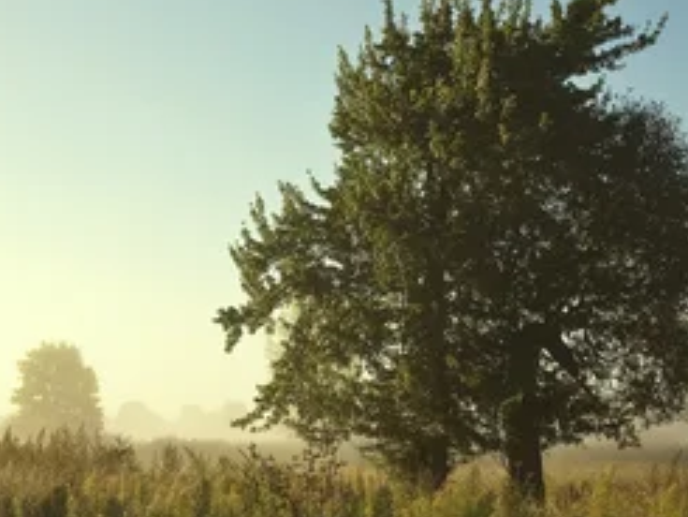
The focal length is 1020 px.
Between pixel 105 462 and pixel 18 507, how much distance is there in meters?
8.27

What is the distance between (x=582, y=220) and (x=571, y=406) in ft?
10.2

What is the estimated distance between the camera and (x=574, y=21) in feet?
57.4

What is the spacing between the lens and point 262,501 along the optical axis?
1129cm

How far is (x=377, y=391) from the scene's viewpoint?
16.7 meters

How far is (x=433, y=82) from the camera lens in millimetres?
17241

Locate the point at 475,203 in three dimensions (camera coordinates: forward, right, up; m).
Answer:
(16.19, 2.14, 0.88)

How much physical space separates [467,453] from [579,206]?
4.53 metres

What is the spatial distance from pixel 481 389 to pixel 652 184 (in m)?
4.53

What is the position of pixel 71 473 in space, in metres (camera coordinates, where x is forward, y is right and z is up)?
(16.26, -4.19, -3.32)

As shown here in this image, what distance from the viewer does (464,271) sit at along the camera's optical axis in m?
16.0

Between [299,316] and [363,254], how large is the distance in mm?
1618

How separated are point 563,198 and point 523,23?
10.6ft

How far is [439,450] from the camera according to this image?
17.0m

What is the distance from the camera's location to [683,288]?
17227 mm

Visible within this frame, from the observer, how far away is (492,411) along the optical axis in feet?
54.7

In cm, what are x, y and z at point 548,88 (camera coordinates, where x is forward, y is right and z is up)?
(1675, 345, 285)

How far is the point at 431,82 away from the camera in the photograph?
17.2 m
